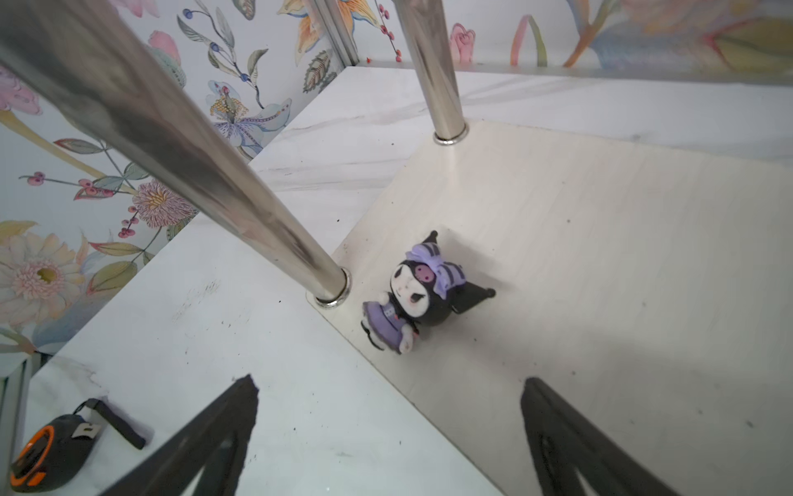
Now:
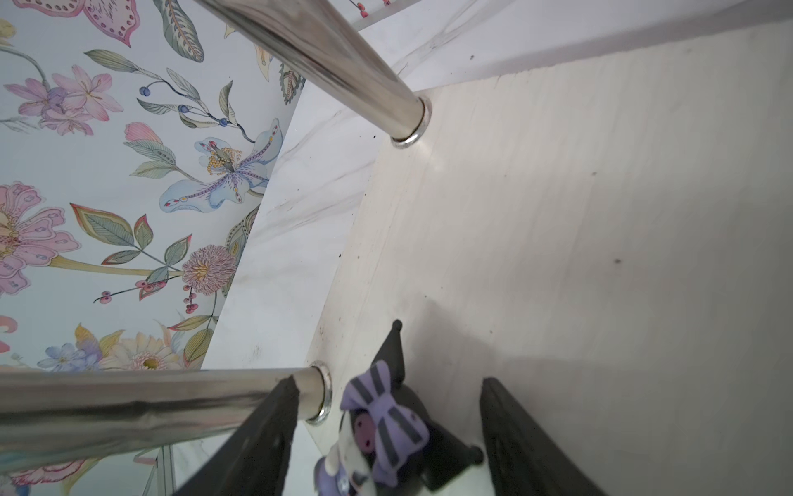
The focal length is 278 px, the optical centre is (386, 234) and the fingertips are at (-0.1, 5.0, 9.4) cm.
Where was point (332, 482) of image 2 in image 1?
[380, 311]
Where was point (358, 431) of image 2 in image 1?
[418, 272]
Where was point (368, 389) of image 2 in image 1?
[423, 251]
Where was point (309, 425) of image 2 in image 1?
[321, 308]
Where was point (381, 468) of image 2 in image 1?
[440, 287]
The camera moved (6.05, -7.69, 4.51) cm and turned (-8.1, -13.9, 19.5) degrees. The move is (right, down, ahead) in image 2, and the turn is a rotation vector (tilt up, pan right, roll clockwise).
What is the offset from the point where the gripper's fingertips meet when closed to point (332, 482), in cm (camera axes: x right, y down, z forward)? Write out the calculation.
Match in image 1: (380, 311)
Lens distortion: small
Without the rotation = (380, 311) rotated by (8.1, 13.9, -19.5) degrees = (466, 259)
Parallax in y = 259 - 482 = -223 px
Pixels from centre = 259 - 234 = 25 px
Depth = (focal length * move down - pixels from centre * move ahead) / parallax = (278 * (-7.69) - 25 * 4.51) / (-223) = (-2137.82 - 112.75) / (-223) = -2250.57 / (-223) = 10.1 cm
Right of the camera ≈ -1.9 cm
Down from the camera ≈ 8.5 cm
From the fingertips = (right, down, depth) - fingertips = (-1.9, 8.5, 10.1) - (-0.1, 5.0, 9.4) = (-1.8, 3.5, 0.7) cm
Between the fingers? no
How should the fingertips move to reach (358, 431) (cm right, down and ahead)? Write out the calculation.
Match in image 1: (418, 272)
Lens distortion: small
Without the rotation = (418, 272) rotated by (8.1, 13.9, -19.5) degrees = (493, 209)
Parallax in y = 209 - 431 = -222 px
Pixels from centre = 209 - 234 = -25 px
Depth = (focal length * move down - pixels from centre * move ahead) / parallax = (278 * (-7.69) - (-25) * 4.51) / (-222) = (-2137.82 - (-112.75)) / (-222) = -2025.07 / (-222) = 9.1 cm
Right of the camera ≈ -0.9 cm
Down from the camera ≈ 6.1 cm
From the fingertips = (right, down, depth) - fingertips = (-0.9, 6.1, 9.1) - (-0.1, 5.0, 9.4) = (-0.8, 1.1, -0.3) cm
Between the fingers? yes
